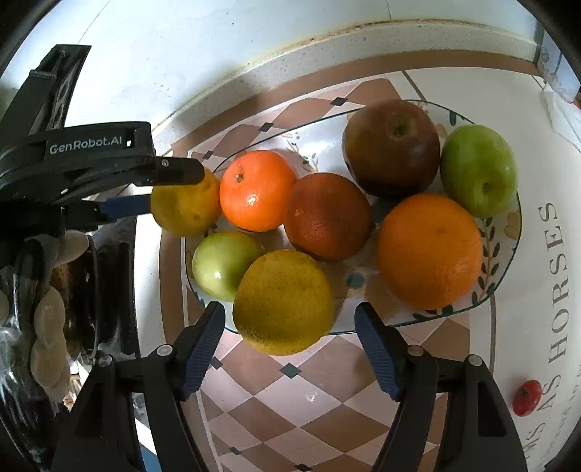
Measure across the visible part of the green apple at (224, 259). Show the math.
Real size ≈ 5.0 cm
Opposite edges: (203, 291), (243, 232)
Size in pixels = √((243 - 203)² + (291 - 232)²) = 71 px
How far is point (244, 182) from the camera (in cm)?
14.4
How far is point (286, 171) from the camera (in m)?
0.145
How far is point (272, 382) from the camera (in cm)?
17.0
